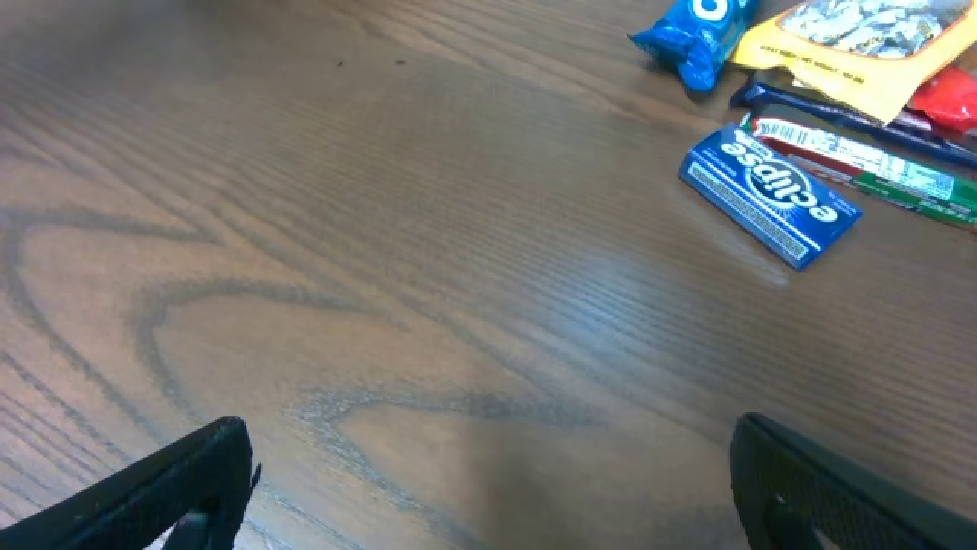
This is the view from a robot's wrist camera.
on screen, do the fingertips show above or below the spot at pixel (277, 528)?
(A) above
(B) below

(A) above

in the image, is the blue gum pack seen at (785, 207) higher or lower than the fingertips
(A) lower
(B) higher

(B) higher

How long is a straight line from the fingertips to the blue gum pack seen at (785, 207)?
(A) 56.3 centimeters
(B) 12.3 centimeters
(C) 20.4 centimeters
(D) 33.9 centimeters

(C) 20.4 centimeters

